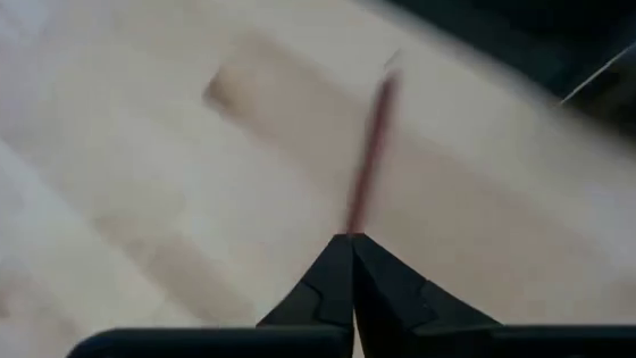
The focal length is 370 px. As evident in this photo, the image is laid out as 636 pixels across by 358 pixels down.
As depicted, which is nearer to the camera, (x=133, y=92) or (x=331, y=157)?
(x=331, y=157)

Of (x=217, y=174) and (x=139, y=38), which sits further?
(x=139, y=38)

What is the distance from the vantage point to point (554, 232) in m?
0.18

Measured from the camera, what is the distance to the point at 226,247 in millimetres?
205

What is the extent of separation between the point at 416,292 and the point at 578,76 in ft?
0.59

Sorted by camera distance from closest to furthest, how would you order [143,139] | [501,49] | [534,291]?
[534,291] < [501,49] < [143,139]

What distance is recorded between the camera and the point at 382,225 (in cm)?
19.1

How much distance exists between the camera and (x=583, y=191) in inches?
6.96

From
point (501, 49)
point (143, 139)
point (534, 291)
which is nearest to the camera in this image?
point (534, 291)

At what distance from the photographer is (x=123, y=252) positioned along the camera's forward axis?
0.22 metres

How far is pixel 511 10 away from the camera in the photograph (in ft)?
0.66

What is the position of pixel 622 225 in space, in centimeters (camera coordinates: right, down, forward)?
(14.2, 2.2, 17.1)

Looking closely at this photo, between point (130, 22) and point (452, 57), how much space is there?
21.2cm

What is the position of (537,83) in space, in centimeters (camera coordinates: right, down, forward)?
(11.3, -4.9, 19.0)

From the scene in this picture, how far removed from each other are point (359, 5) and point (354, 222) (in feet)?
0.42

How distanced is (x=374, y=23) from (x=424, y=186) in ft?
0.33

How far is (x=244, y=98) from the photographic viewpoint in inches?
8.69

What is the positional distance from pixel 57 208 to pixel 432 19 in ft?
0.84

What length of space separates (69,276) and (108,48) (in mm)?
152

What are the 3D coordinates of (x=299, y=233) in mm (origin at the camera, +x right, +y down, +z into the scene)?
(-10, 30, 199)

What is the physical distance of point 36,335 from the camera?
217mm

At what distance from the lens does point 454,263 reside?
7.15 inches

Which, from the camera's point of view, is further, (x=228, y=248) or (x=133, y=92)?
(x=133, y=92)
